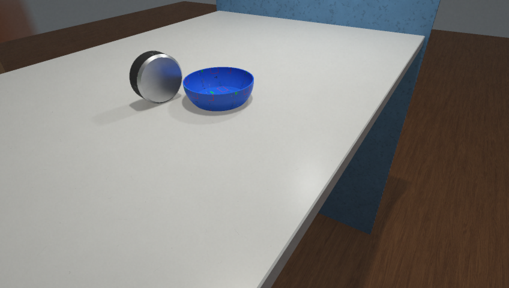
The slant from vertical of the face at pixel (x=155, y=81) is 0°.
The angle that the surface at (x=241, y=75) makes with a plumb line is 10°.
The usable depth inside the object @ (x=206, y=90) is 3 cm.
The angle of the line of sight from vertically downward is 56°.
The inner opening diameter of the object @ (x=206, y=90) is 12 cm.
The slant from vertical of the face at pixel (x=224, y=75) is 17°.
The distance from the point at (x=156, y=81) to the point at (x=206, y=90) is 10 cm.
